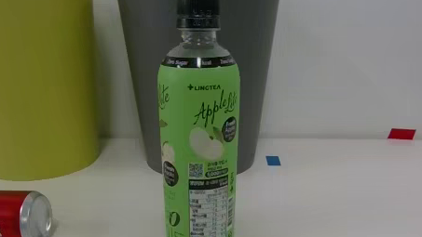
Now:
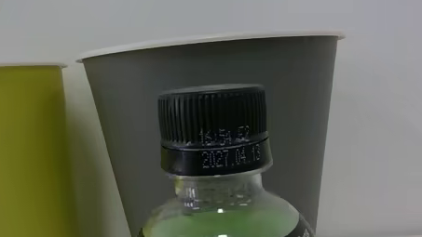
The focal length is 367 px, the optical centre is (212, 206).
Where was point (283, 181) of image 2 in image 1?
[238, 72]
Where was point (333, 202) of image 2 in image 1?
[281, 108]
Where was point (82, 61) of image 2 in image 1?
out of view
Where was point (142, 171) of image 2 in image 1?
[151, 58]
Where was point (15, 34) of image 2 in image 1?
out of view
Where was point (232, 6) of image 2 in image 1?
out of view
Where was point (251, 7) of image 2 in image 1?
out of view
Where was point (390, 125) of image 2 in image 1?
[325, 52]
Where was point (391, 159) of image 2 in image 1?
[324, 78]
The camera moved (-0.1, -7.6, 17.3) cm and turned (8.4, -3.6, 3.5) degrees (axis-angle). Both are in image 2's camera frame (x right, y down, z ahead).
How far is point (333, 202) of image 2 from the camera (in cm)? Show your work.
Same point in image 1: (281, 108)
Lens distortion: small
Corrected for the turn = (281, 108) rotated by (-8.4, 3.6, -3.5) degrees = (298, 158)
Disparity in y = 158 - 202 = -44 px
Pixels from centre = 158 - 206 = -48 px
Depth = (focal length * move down - pixels from centre * move ahead) / disparity = (367 * (-7.6) - (-48) * 17.3) / (-44) = (-2789.2 - (-830.4)) / (-44) = -1958.8 / (-44) = 44.5 cm
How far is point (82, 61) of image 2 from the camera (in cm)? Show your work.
Same point in image 1: out of view, so can't triangulate
Estimated depth ~ 25.9 cm
